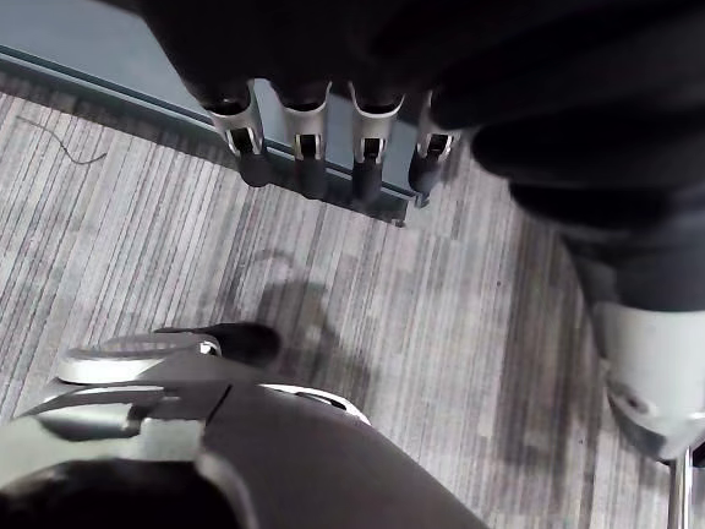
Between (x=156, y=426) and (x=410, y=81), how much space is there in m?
0.126

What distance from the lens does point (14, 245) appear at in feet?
1.650

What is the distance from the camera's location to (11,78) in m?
0.529

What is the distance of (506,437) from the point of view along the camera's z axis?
2.121 feet

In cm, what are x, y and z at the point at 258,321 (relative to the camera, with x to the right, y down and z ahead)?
(-14.5, 8.8, 57.0)

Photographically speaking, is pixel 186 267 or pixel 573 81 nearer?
pixel 573 81

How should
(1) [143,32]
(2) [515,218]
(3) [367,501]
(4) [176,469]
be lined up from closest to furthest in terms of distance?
(3) [367,501] → (4) [176,469] → (1) [143,32] → (2) [515,218]

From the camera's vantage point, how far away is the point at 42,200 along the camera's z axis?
51.9 centimetres

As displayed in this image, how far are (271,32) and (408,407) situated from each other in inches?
24.28

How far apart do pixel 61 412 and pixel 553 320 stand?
2.492 ft

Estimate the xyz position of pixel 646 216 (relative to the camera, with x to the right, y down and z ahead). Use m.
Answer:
(0.051, -0.008, 0.064)

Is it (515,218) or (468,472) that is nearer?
(468,472)

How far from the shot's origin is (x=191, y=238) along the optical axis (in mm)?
562

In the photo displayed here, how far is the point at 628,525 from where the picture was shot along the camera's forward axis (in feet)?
2.246

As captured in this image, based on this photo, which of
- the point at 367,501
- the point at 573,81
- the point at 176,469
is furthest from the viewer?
the point at 176,469

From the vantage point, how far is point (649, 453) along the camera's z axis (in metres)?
0.116

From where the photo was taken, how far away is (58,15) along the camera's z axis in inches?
16.79

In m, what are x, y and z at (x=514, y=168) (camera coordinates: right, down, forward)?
(0.032, -0.019, 0.075)

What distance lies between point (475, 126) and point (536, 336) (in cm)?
71.6

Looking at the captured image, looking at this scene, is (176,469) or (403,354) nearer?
(176,469)

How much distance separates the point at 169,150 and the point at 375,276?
37.3 centimetres

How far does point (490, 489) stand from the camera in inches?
24.58

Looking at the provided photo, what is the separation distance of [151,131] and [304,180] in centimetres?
51.5
